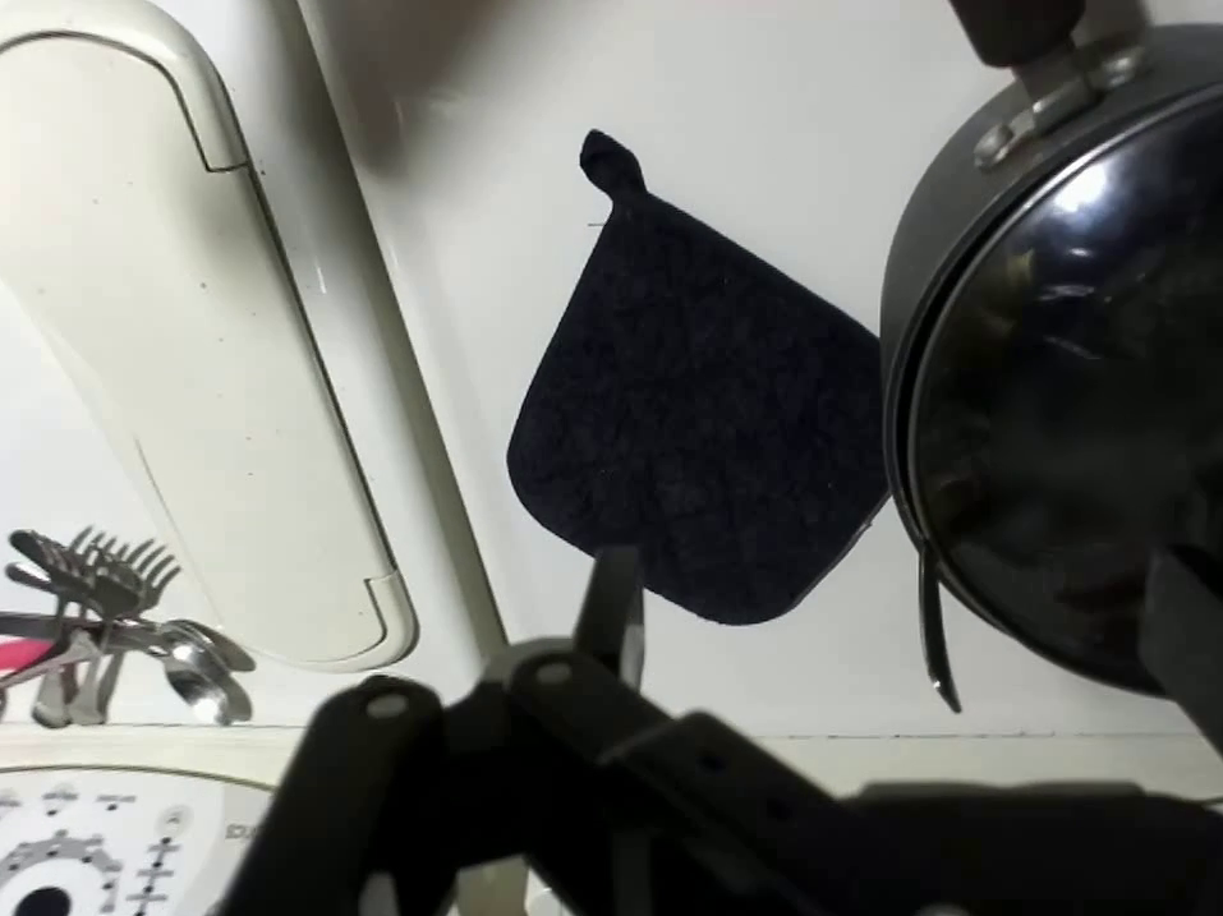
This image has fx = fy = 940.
the dark blue potholder at (716, 409) est. width (inches):
6
